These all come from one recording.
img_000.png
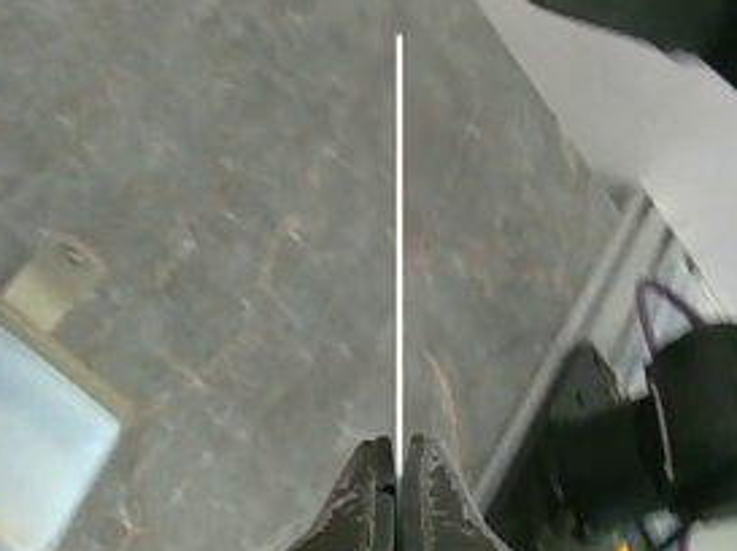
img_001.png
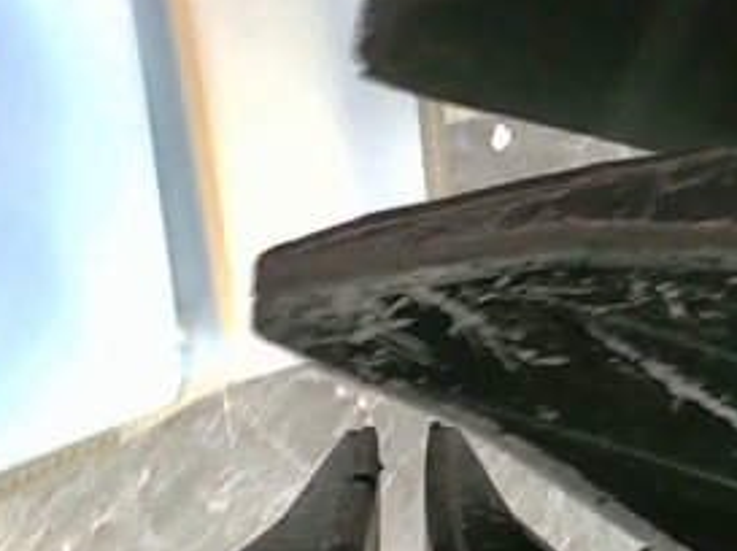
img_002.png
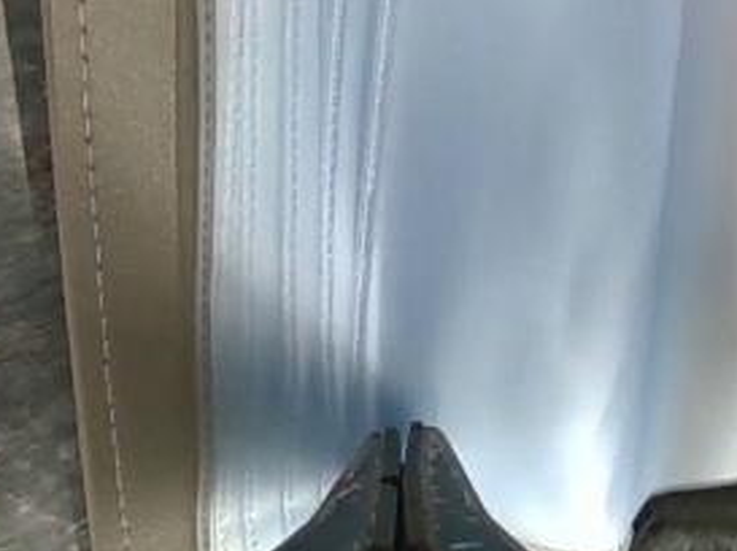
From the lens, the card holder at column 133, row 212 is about 12.5 cm away.
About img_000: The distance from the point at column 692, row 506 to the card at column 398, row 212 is 21.3 cm.
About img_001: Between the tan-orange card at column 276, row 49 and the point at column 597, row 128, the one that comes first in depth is the point at column 597, row 128.
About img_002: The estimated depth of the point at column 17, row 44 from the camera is 11.4 cm.
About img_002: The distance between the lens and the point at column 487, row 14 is 13.7 cm.
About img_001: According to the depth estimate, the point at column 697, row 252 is 8.8 cm from the camera.
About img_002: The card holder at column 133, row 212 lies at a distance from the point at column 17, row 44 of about 2.2 cm.
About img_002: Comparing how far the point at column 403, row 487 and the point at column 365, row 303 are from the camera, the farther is the point at column 365, row 303.
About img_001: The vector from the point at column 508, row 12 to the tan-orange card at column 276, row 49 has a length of 7.8 cm.
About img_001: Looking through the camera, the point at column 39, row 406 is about 18.2 cm away.
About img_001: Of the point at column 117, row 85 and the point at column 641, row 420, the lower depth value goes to the point at column 641, row 420.
